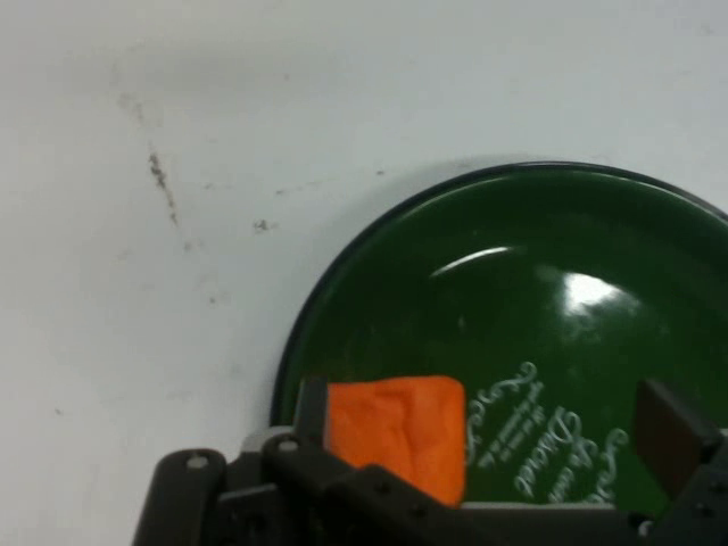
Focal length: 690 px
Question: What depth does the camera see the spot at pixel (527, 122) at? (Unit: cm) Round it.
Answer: 33 centimetres

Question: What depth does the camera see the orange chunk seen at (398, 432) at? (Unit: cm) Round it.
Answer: 23 centimetres

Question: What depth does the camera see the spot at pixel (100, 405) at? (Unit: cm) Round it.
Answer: 31 centimetres

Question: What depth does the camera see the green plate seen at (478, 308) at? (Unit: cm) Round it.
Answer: 30 centimetres

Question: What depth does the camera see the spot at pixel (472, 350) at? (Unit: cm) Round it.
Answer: 30 centimetres

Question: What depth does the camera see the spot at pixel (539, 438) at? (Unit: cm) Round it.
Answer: 28 centimetres

